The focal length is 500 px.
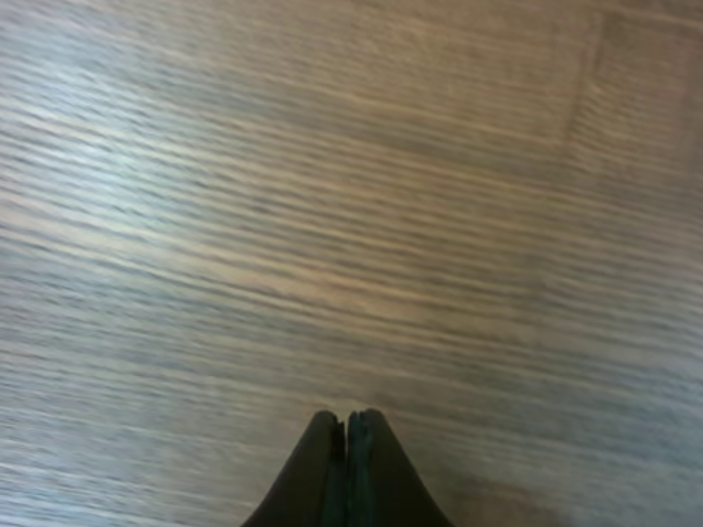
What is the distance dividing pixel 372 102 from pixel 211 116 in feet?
0.143

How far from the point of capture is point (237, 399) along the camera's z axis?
0.431 feet

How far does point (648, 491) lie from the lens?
5.31 inches

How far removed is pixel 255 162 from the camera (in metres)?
0.133

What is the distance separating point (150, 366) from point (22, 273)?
0.042 metres

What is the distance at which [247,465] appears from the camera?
0.131 m

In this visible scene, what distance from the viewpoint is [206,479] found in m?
0.131

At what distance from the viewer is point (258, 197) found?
133 mm

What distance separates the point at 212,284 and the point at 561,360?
97 mm

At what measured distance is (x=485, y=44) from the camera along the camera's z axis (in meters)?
0.136

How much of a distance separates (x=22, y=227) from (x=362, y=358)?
9.7 cm

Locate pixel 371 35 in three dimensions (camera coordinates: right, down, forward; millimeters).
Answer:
(5, -62, 135)

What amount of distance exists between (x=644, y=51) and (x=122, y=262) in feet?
0.509

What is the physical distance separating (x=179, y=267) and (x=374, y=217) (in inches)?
2.11

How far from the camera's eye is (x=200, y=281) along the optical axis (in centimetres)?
13.2

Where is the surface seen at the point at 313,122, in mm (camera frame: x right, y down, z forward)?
(-10, -38, 134)

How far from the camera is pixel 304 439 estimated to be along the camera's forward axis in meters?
0.080

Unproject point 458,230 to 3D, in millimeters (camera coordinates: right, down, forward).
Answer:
(29, -9, 134)
